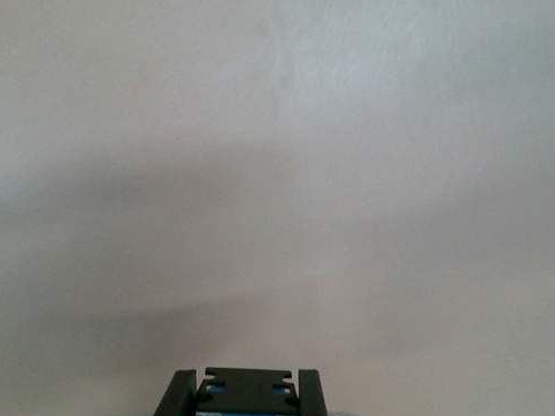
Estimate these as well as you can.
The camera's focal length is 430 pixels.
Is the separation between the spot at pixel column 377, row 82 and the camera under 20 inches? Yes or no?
yes
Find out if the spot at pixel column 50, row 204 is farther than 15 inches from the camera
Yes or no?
no
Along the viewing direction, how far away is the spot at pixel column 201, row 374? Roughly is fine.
11 inches
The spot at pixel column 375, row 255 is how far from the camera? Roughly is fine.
11 inches
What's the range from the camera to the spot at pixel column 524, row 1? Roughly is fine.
10 inches
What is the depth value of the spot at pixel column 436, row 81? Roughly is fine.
10 inches
